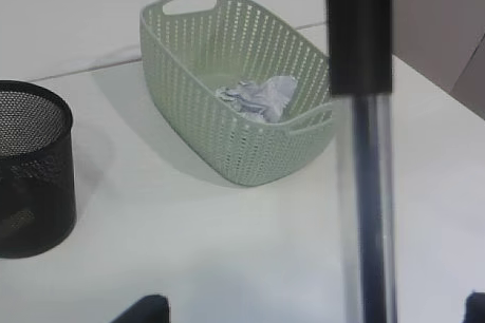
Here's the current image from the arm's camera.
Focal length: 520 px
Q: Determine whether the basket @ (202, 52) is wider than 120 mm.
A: Yes
